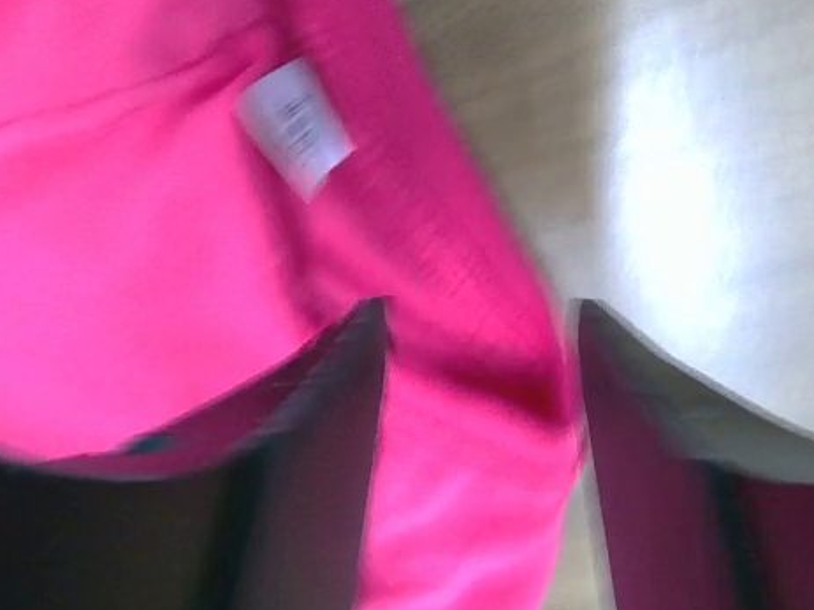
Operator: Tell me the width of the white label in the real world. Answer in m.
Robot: 0.023 m.
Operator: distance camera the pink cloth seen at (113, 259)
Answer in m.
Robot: 0.203 m.
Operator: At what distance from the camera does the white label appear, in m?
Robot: 0.178 m.
